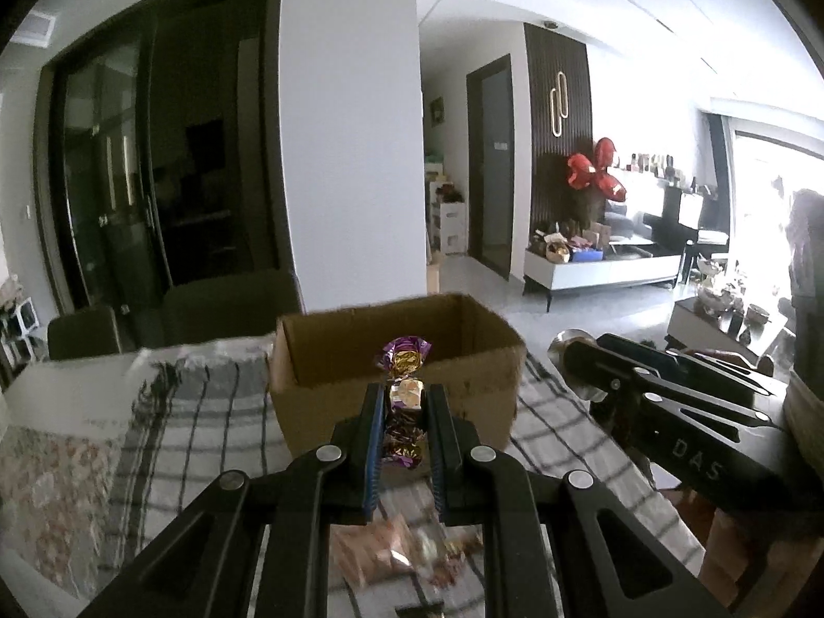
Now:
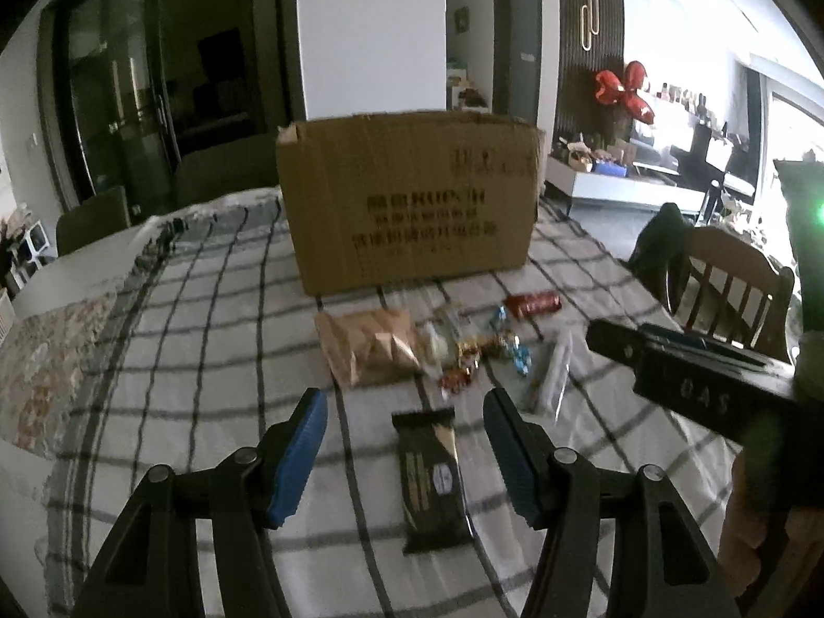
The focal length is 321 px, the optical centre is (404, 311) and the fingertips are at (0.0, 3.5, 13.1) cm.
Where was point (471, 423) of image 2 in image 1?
[458, 607]
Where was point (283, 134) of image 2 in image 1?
[275, 368]
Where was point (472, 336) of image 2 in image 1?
[457, 537]
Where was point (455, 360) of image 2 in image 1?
[443, 558]
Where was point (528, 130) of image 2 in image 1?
[509, 352]
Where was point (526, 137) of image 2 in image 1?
[506, 361]
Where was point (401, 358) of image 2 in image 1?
[399, 567]
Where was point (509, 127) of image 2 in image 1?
[490, 355]
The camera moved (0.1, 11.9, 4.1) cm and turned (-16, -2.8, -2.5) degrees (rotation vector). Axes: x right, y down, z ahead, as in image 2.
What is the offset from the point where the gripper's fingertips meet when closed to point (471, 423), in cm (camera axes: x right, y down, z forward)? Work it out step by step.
In image 1: (458, 607)
Lens distortion: too large to triangulate
Depth ≈ 20.2 cm
Right of the camera ≈ 4.5 cm
Down from the camera ≈ 7.5 cm
From the fingertips = (right, down, depth) − fingertips = (4.5, 7.5, 20.2) − (0.0, 3.5, 13.1) = (4.5, 4.0, 7.1) cm
Between the fingers? no
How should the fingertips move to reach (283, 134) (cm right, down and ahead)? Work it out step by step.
In image 1: (275, 368)
Lens distortion: too large to triangulate
Depth ≈ 23.0 cm
Right of the camera ≈ -10.4 cm
Down from the camera ≈ -15.2 cm
From the fingertips = (right, down, depth) − fingertips = (-10.4, -15.2, 23.0) − (0.0, 3.5, 13.1) = (-10.4, -18.7, 9.9) cm
Between the fingers? no
